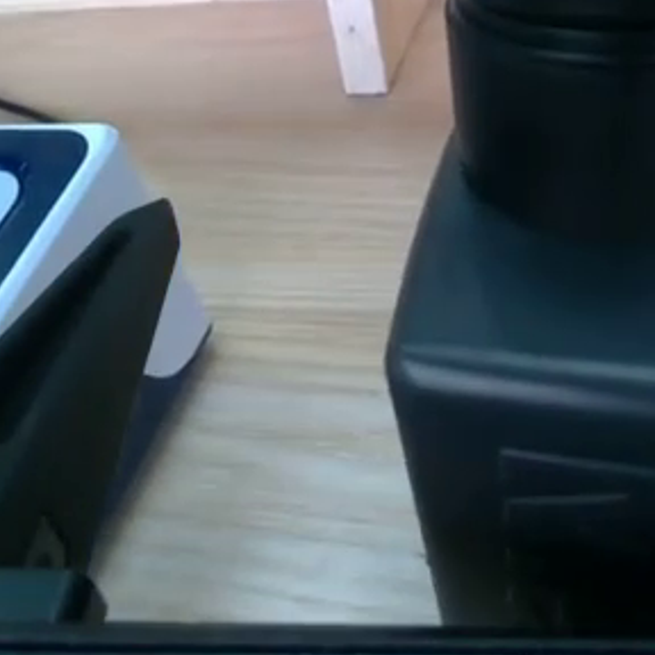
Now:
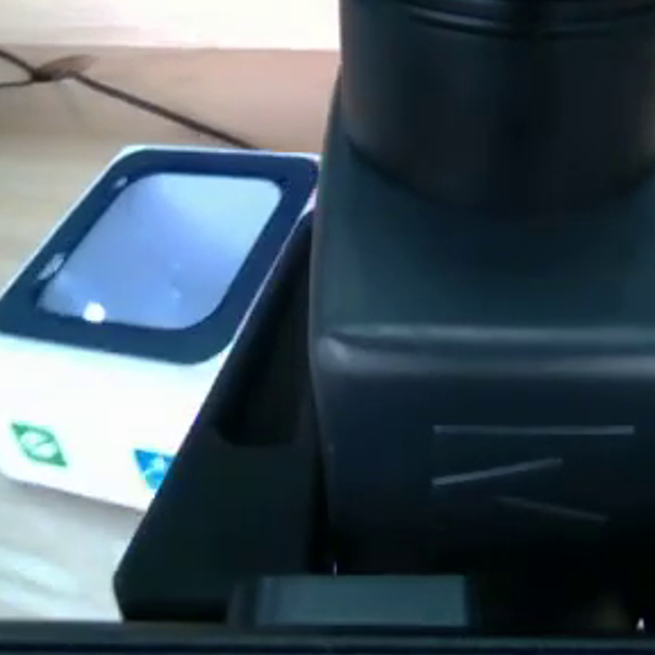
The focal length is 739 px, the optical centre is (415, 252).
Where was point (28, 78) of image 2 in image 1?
out of view
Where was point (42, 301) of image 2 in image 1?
out of view
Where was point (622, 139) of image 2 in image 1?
on the gripper
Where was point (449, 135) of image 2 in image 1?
on the gripper
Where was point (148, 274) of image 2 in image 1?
out of view
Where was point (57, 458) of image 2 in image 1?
out of view
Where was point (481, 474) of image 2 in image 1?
on the gripper
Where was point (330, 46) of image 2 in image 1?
[190, 0]
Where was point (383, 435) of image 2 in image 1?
on the gripper
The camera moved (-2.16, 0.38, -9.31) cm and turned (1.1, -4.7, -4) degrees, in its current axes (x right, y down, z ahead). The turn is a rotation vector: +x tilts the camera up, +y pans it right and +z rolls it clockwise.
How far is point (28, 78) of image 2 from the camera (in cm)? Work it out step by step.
Match in image 1: out of view, so can't triangulate
Depth by eye ~ 55.8 cm
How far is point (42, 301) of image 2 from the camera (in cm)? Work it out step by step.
Match in image 1: out of view, so can't triangulate
Depth by eye ~ 23.8 cm
